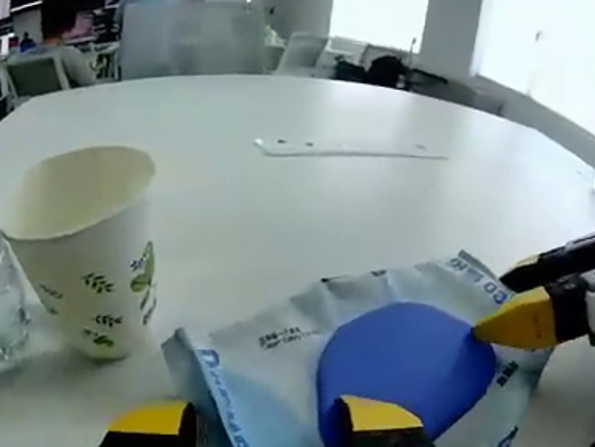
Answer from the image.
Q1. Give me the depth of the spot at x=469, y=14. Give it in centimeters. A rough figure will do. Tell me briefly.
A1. Around 219 cm.

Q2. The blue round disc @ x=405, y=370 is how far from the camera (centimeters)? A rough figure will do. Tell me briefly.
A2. 14 cm.

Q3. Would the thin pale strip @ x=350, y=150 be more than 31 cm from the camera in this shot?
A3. yes

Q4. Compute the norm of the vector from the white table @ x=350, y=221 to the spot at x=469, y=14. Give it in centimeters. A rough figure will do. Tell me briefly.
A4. Just about 304 cm.

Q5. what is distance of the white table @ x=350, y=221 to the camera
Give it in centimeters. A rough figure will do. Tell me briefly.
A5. 27 cm, roughly.

